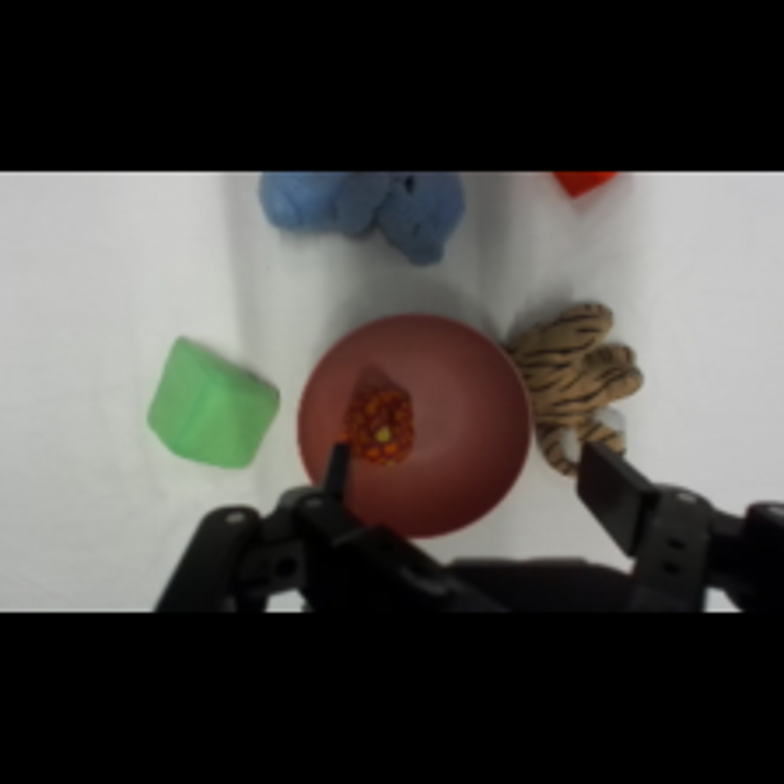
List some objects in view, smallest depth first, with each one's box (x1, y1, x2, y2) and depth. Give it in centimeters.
- blue plush toy: [262, 172, 466, 266], 29.4 cm
- tiger striped plush toy: [508, 304, 644, 476], 31.3 cm
- green block: [147, 340, 280, 469], 32.7 cm
- orange beaded ball: [343, 388, 413, 466], 34.0 cm
- red bowl: [298, 315, 532, 539], 36.1 cm

